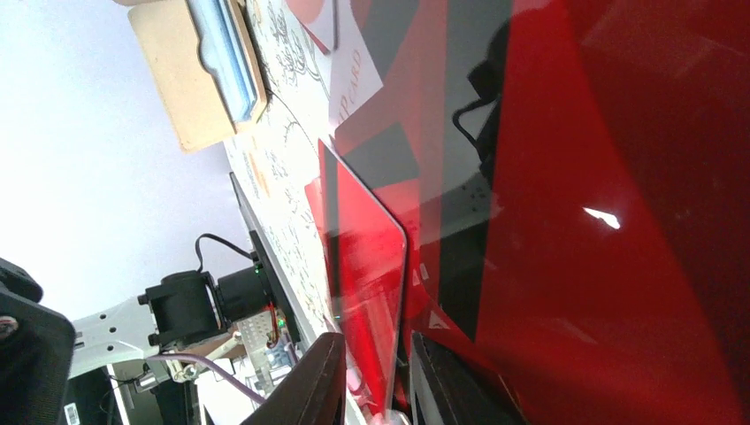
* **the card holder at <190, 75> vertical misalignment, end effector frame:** 4.7 cm up
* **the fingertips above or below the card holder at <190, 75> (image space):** below
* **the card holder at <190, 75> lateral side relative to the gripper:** left
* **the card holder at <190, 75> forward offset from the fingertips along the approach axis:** 20.2 cm
